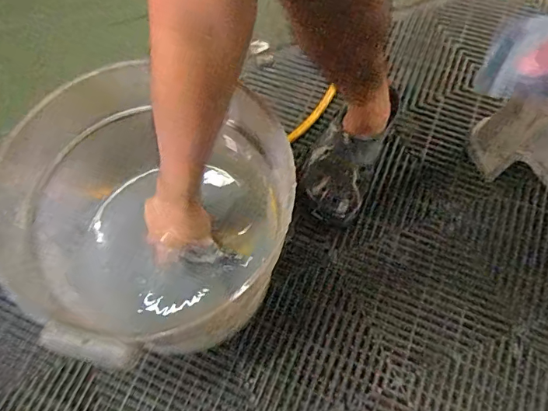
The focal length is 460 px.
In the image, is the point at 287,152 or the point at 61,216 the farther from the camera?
the point at 61,216

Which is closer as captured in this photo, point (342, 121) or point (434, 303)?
point (434, 303)

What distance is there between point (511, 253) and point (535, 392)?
0.20 m

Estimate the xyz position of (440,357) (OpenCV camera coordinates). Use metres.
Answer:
(0.236, 0.216, 0.675)

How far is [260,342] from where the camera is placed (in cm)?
67.6

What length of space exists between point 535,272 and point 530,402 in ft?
0.61

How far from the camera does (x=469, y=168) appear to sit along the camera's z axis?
799 mm

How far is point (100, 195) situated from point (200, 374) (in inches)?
11.53

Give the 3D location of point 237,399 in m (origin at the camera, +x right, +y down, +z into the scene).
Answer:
(-0.052, 0.272, 0.641)

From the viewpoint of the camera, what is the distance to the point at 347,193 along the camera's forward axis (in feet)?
2.41

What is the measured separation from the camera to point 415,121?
843 mm

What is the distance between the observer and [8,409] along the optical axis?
620 millimetres

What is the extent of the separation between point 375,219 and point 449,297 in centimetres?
16.1

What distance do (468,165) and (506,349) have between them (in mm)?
296

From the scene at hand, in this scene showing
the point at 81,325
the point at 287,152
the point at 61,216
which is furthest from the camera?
the point at 61,216

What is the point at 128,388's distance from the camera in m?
0.64

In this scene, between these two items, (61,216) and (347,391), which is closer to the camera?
(61,216)

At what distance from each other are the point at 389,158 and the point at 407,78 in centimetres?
18.3

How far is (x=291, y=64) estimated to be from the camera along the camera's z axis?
830 mm

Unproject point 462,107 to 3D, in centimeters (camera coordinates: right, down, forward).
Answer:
(33.6, -17.6, 85.0)

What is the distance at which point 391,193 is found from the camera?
0.79m

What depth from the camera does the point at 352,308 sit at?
2.292 ft

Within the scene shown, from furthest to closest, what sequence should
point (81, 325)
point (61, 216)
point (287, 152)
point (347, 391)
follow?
point (347, 391)
point (61, 216)
point (287, 152)
point (81, 325)
